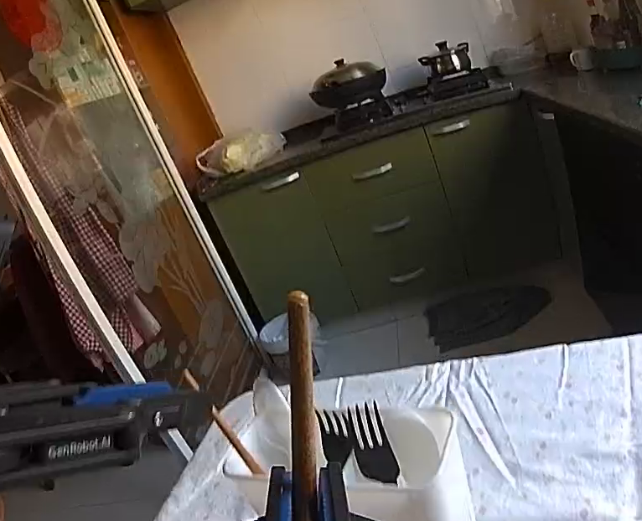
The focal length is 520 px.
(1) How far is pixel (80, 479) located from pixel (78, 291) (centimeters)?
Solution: approximately 119.3 centimeters
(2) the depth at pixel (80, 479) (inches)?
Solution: approximately 73.5 inches
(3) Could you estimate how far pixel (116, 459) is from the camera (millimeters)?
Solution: approximately 174 millimeters
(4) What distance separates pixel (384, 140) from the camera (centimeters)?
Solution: approximately 181.5 centimeters
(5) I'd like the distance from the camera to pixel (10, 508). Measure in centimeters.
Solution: approximately 184.8 centimeters
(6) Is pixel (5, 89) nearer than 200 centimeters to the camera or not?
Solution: yes
